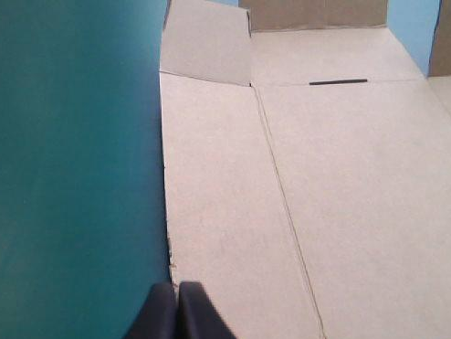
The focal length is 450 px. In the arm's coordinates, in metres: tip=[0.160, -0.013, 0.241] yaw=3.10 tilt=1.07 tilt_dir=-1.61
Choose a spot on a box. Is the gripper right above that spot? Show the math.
Box: at (341, 210)
Going straight down, the gripper lands: below the image
Gap right in the image ≈ 0.134 m
Gap up in the image ≈ 0.173 m
Image right, in the arm's axes = (cos(yaw), sin(yaw)) = (cos(3.10), sin(3.10)) = (-0.999, 0.042)
Image up, in the arm's axes = (-sin(yaw), cos(yaw)) = (-0.042, -0.999)
Move = gap right × image right + gap up × image up = 0.134 × (-0.999, 0.042) + 0.173 × (-0.042, -0.999) = (-0.141, -0.167) m
Target = tip + move = (0.160, -0.013) + (-0.141, -0.167) = (0.019, -0.180) m
Length of the move = √((-0.141)² + (-0.167)²) = 0.219 m
Lined up (within 0.02 m)? 0.219 ≥ 0.02, so no
